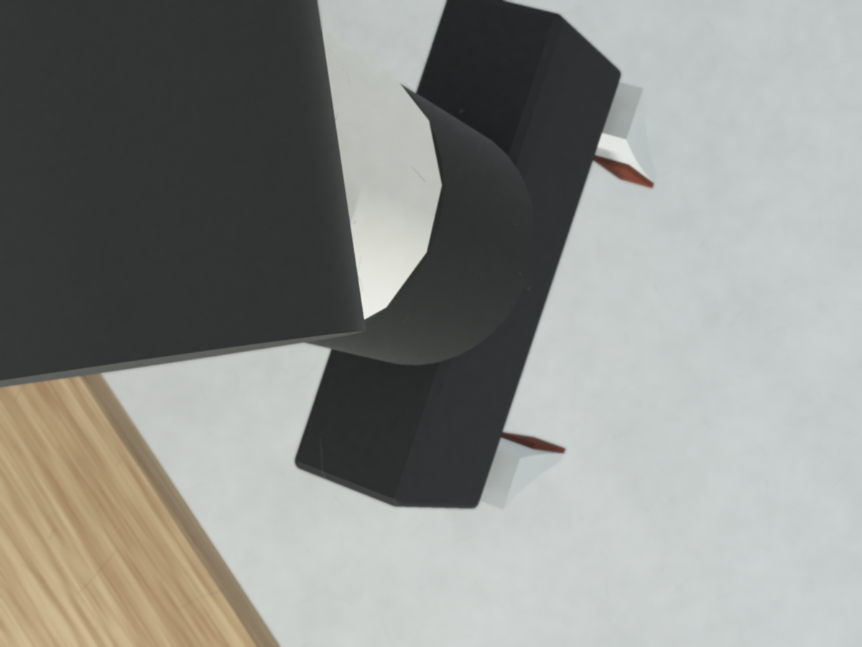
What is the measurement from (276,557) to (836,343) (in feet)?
1.71

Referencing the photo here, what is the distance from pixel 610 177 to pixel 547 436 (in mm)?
231

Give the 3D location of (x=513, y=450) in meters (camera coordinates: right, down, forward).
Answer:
(0.021, 0.033, 0.412)

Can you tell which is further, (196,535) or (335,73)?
(196,535)

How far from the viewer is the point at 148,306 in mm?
200

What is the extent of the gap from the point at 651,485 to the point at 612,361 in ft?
0.37

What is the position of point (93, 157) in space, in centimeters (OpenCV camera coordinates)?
(-4.2, -2.1, 19.9)

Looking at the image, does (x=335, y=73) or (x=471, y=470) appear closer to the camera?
(x=335, y=73)

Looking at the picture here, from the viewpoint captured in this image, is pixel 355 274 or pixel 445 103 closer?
pixel 355 274

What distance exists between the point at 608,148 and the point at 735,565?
40.47 inches

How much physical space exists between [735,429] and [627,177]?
0.97 m

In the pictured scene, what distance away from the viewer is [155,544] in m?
0.56

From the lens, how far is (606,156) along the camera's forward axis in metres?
0.44

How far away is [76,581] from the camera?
21.97 inches

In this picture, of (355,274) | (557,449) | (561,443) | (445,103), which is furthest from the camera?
(561,443)

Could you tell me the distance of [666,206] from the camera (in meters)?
1.40

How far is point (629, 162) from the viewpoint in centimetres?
43.4

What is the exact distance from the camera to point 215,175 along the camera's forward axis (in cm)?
20.5

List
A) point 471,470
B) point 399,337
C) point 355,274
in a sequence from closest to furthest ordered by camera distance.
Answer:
point 355,274
point 399,337
point 471,470

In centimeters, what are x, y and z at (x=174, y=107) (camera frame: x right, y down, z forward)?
(-3.2, -2.7, 20.4)

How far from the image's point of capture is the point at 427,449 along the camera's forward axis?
35.0 centimetres

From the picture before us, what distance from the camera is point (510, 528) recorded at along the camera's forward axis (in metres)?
1.39

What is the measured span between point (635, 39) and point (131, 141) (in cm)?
123.6
